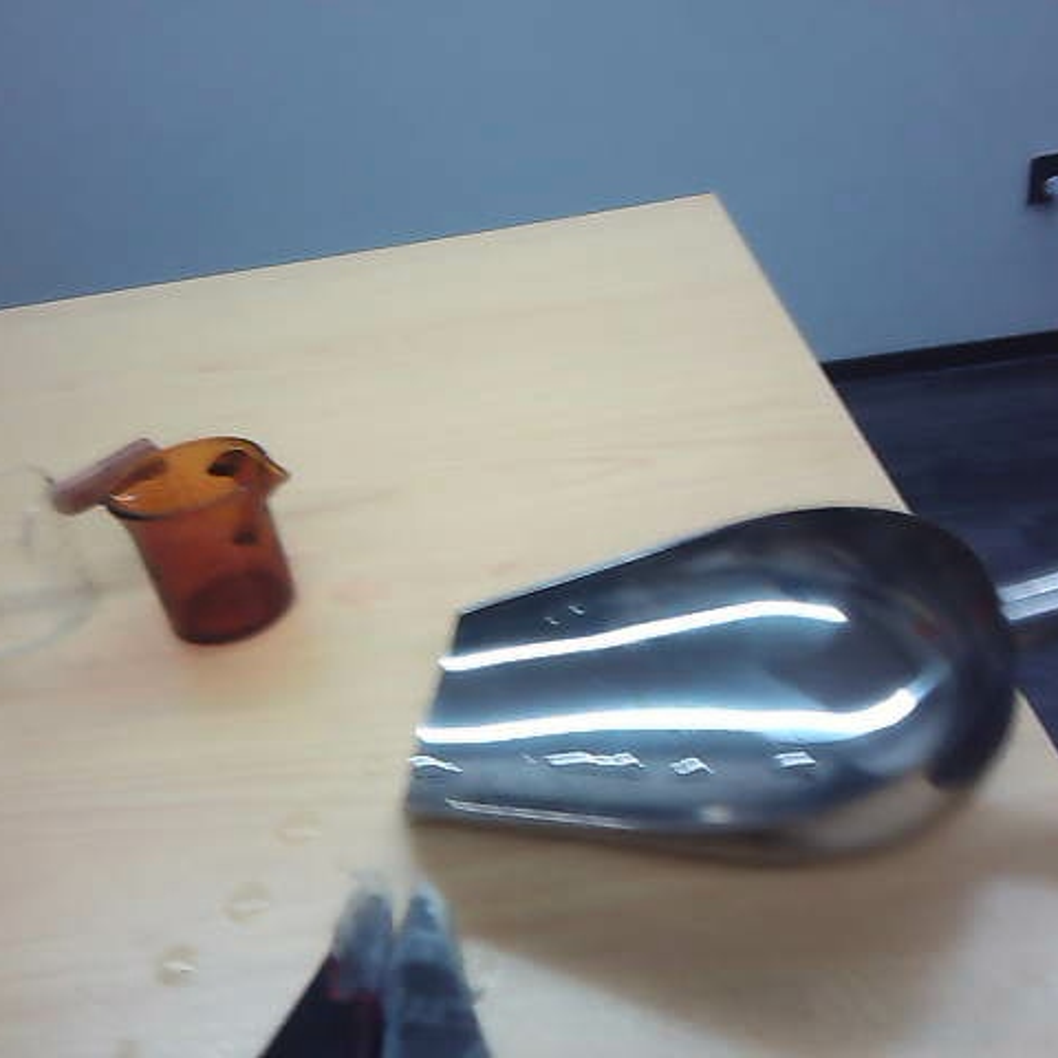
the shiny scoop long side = 163 millimetres
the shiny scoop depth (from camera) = 292 millimetres
